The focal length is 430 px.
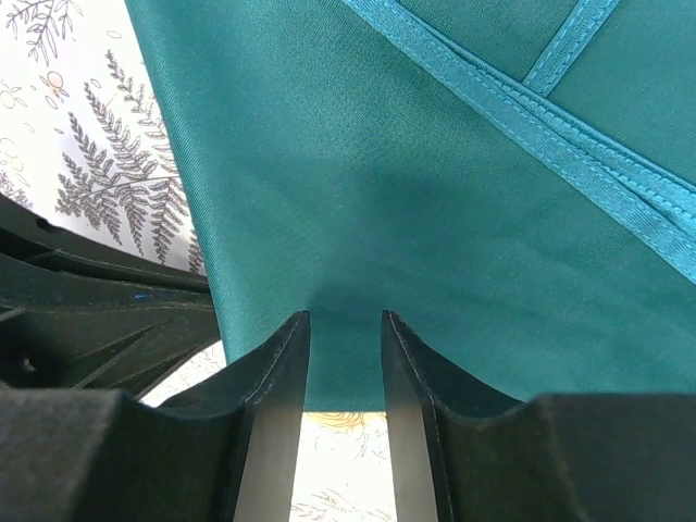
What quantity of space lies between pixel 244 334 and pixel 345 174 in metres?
0.07

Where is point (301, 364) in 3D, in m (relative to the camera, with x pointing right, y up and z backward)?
(-0.013, -0.029, -0.123)

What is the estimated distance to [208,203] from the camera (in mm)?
155

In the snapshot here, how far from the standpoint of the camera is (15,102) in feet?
0.63

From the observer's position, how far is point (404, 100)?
13.5 centimetres

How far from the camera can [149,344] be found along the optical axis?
163 mm

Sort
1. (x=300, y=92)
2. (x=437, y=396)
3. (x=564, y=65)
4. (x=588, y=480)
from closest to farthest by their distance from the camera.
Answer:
(x=588, y=480), (x=437, y=396), (x=564, y=65), (x=300, y=92)

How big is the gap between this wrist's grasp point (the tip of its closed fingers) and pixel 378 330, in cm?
2.3

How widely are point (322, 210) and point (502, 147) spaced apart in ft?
0.21

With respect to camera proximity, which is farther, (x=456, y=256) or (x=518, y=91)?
(x=456, y=256)

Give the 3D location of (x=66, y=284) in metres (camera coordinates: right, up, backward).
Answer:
(-0.091, -0.006, -0.136)

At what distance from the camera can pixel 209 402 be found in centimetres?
7.2

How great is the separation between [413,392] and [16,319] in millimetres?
121

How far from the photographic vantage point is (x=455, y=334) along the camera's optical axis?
16.2cm

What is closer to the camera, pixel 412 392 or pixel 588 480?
pixel 588 480

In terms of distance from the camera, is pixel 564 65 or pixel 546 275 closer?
pixel 564 65

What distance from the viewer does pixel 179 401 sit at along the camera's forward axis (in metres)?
0.07

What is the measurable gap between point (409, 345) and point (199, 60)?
117 mm

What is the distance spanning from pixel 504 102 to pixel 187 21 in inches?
4.15

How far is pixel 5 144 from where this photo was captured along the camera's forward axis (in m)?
0.21

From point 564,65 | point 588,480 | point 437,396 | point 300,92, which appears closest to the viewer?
point 588,480

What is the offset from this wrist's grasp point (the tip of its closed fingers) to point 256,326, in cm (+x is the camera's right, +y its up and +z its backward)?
(-3.5, -0.5, -2.1)

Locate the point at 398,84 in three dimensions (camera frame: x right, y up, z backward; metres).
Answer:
(0.016, 0.057, -0.133)

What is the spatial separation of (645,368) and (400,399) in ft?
0.34

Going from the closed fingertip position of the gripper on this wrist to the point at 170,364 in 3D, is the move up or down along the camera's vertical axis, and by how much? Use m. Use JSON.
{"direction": "down", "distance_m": 0.021}

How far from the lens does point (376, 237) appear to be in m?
0.15

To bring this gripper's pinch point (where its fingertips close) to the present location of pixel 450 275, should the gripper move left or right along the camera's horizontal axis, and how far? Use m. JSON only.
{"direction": "right", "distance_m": 0.038}
